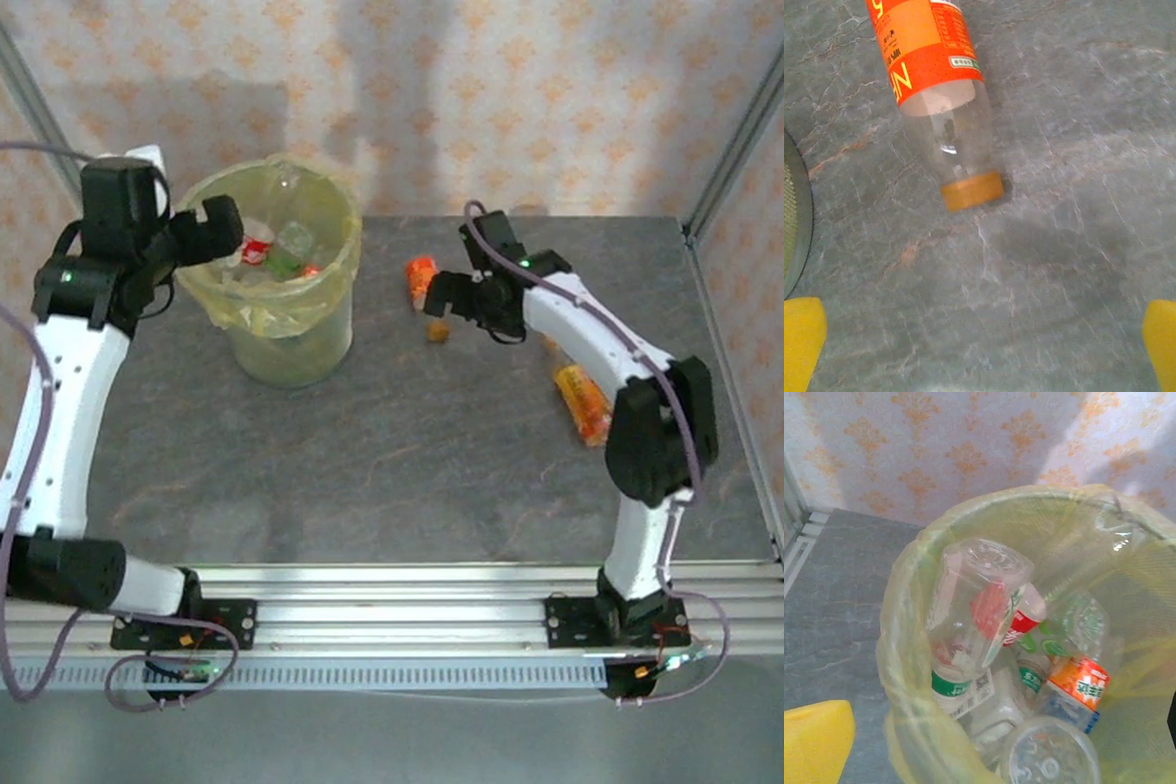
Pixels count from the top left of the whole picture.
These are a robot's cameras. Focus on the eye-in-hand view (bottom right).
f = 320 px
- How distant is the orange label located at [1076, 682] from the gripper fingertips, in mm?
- around 253 millimetres
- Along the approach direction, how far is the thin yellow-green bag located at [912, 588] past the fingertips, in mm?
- around 109 millimetres
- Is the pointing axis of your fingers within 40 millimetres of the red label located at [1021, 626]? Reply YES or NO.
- NO
